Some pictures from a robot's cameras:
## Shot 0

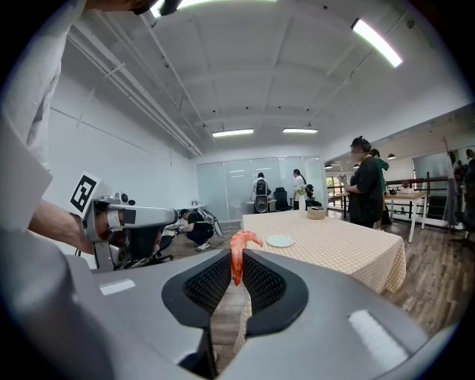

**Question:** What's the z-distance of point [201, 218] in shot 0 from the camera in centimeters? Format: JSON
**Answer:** {"value_cm": 201}

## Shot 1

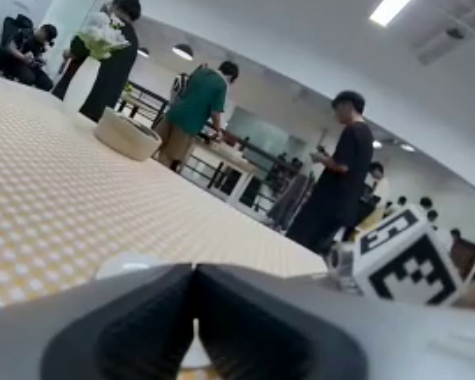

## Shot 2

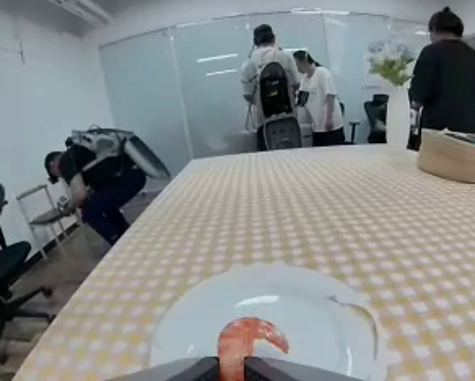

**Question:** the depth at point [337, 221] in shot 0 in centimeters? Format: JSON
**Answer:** {"value_cm": 71}

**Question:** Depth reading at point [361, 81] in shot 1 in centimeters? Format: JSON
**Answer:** {"value_cm": 365}

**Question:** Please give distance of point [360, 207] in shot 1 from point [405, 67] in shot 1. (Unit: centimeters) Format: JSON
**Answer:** {"value_cm": 252}

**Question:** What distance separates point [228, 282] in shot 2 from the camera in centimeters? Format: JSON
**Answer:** {"value_cm": 20}

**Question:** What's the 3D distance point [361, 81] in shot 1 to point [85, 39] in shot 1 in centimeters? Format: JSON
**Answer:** {"value_cm": 396}

